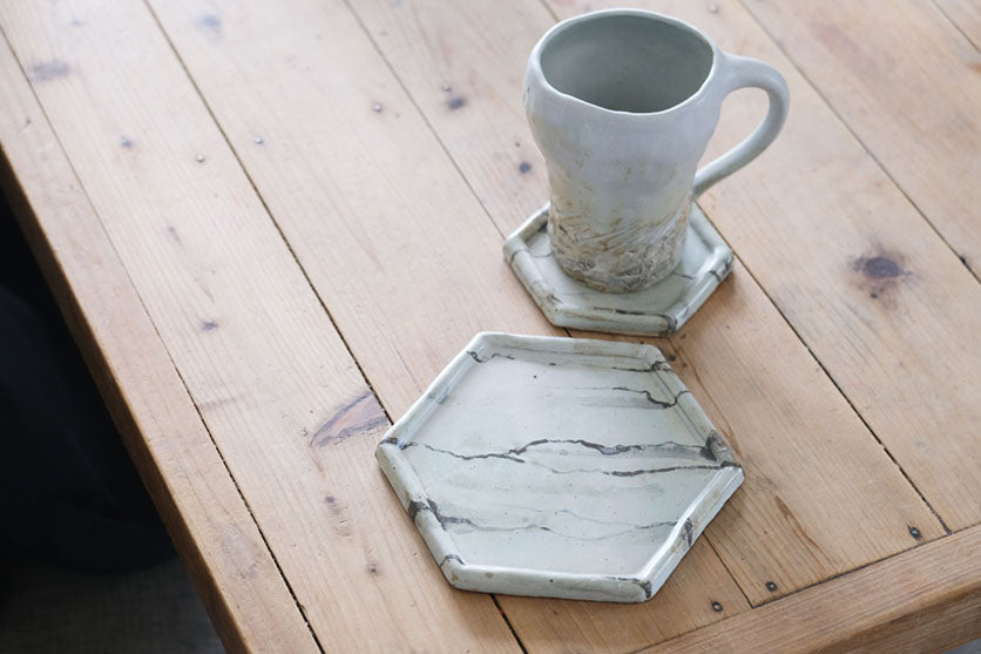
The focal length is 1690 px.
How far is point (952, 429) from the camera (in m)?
0.769
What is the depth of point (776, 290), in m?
0.816
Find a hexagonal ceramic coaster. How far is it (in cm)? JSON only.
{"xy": [559, 467], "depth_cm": 75.2}
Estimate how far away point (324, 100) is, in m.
0.879
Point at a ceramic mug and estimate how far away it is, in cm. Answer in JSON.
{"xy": [633, 136], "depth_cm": 71.9}
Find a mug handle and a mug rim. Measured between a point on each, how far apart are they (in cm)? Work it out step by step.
Mug handle: at (765, 128), depth ≈ 77.9 cm
Mug rim: at (622, 13), depth ≈ 76.2 cm
Gap across the image ≈ 8.4 cm
Depth gap = 77.9 - 76.2 = 1.7 cm
Distance = √(gap across the image² + depth gap²) = √(8.4² + 1.7²) = 8.6 cm
